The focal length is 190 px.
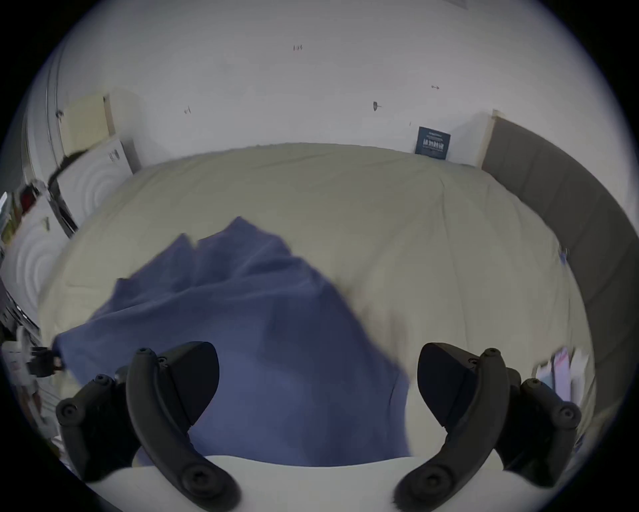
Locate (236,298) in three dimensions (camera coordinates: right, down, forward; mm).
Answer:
(-96, 48, 203)

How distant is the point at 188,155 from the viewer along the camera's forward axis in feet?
2.713

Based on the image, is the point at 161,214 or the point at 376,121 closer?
the point at 161,214

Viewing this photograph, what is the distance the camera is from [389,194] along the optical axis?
14.50 inches

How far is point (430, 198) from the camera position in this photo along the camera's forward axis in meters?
0.367

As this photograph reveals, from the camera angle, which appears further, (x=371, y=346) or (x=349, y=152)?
(x=349, y=152)

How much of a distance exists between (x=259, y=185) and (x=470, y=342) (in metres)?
0.463

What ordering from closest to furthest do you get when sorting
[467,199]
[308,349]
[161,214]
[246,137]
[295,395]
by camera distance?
[295,395] < [308,349] < [161,214] < [467,199] < [246,137]

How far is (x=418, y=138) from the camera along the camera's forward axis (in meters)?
0.686

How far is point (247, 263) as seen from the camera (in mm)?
232

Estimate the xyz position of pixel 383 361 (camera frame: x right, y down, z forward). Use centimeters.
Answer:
(6.4, 10.6, 16.5)

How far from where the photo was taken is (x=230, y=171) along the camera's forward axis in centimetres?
44.8

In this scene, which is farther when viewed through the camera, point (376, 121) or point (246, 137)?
point (246, 137)

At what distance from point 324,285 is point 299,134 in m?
0.801

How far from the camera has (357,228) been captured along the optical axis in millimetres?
291

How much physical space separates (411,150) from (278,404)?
992 millimetres

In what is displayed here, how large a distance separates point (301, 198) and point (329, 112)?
0.609 meters

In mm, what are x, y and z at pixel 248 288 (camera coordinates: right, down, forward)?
(-85, 38, 211)

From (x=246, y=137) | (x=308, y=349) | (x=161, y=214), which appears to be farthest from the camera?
(x=246, y=137)

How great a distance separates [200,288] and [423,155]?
985 millimetres

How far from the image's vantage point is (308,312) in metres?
0.197

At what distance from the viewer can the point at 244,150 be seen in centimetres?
58.8

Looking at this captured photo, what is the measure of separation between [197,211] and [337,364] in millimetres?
361
